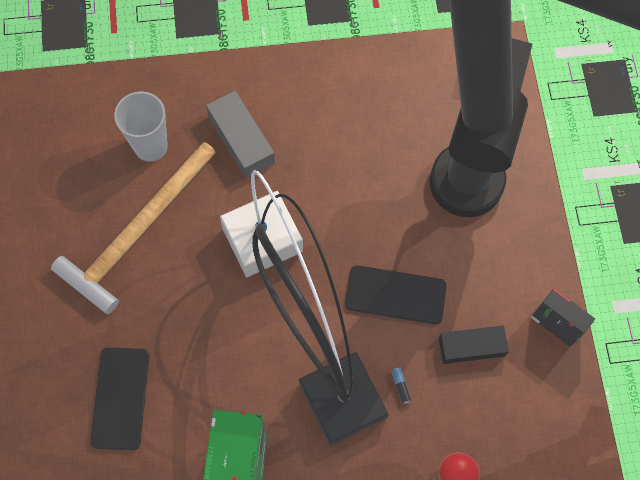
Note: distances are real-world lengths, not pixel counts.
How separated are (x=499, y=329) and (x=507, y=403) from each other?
0.351ft

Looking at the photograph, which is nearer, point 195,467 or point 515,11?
point 195,467

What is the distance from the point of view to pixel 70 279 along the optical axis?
1452 mm

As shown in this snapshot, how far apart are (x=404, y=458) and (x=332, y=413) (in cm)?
12.3

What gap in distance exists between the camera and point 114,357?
1430 mm

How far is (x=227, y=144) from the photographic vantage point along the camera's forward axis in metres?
1.53

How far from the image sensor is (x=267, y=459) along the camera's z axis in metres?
1.39

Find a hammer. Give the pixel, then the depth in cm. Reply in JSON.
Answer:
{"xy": [129, 235], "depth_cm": 147.6}

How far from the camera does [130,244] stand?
1.48 metres

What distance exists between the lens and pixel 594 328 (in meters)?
2.26

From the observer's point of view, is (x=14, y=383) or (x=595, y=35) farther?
(x=595, y=35)

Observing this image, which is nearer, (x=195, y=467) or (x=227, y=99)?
(x=195, y=467)

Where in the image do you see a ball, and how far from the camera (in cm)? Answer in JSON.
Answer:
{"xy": [458, 468], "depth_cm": 133.7}

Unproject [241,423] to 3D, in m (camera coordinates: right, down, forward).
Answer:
(-0.097, 0.226, 1.215)

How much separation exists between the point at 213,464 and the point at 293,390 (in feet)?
0.83

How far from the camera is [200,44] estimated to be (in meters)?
2.49

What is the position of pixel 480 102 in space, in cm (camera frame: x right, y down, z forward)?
(20.0, -17.1, 123.0)

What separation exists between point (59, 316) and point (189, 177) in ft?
0.93

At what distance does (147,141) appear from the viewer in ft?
4.78
